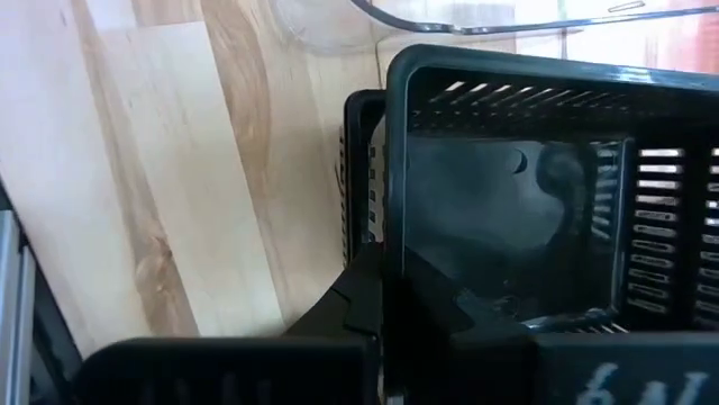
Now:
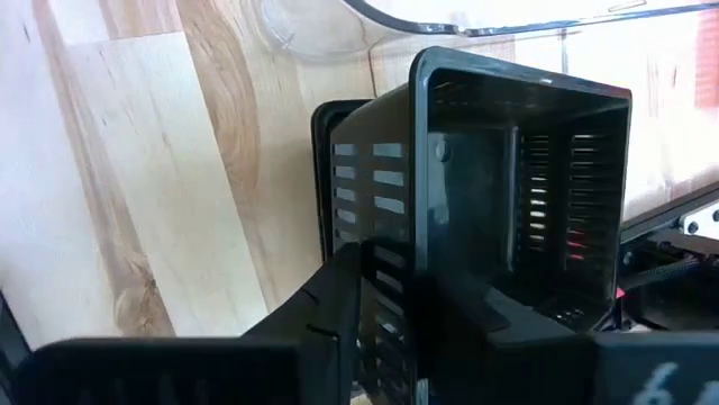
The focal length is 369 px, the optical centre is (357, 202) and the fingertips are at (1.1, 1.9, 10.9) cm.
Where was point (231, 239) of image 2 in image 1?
[242, 214]
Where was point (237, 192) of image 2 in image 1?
[249, 173]
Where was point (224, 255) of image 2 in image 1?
[235, 230]
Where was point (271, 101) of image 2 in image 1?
[283, 88]
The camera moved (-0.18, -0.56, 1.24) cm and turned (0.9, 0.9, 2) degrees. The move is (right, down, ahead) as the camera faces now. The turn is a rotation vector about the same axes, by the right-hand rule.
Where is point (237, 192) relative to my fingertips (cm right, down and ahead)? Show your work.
Same point in image 1: (249, 173)
Lens distortion: small
Corrected for the turn = (249, 173) rotated by (-0.9, -0.9, -2) degrees = (242, 183)
Shift in y = 183 - 192 = -9 px, too small to triangulate
Estimated depth ≈ 17.3 cm
Right of the camera = (x - centre x) * depth / focal length = (237 - 357) * 17.3 / 369 = -5.6 cm
Down from the camera = (y - centre y) * depth / focal length = (192 - 202) * 17.3 / 369 = -0.5 cm
From the fingertips = (right, down, depth) - fingertips = (-5.6, -0.5, 17.3) - (1.1, 1.9, 10.9) = (-6.7, -2.4, 6.4) cm
Would the fingertips close on that exact spot? no
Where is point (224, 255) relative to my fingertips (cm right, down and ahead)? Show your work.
Same point in image 1: (235, 230)
Lens distortion: small
Corrected for the turn = (235, 230) rotated by (-0.9, -0.9, -2) degrees = (230, 240)
Shift in y = 240 - 255 = -15 px
Pixels from centre = 240 - 202 = 38 px
Depth = (focal length * move down - pixels from centre * move ahead) / shift = (369 * (-0.56) - 38 * 1.24) / (-15) = (-206.64 - 47.12) / (-15) = -253.76 / (-15) = 16.9 cm
Right of the camera = (x - centre x) * depth / focal length = (224 - 357) * 16.9 / 369 = -6.1 cm
Down from the camera = (y - centre y) * depth / focal length = (255 - 202) * 16.9 / 369 = 2.4 cm
From the fingertips = (right, down, depth) - fingertips = (-6.1, 2.4, 16.9) - (1.1, 1.9, 10.9) = (-7.2, 0.5, 6.0) cm
Would the fingertips close on that exact spot? no
